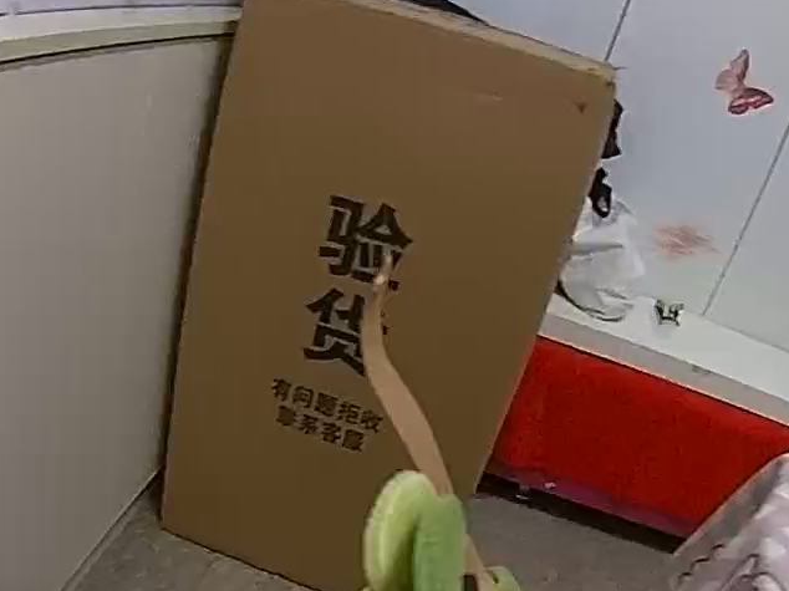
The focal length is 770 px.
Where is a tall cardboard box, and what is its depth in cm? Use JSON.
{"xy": [375, 126], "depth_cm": 80.8}
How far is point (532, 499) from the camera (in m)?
1.50
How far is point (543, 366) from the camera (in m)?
1.30
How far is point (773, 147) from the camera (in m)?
1.37
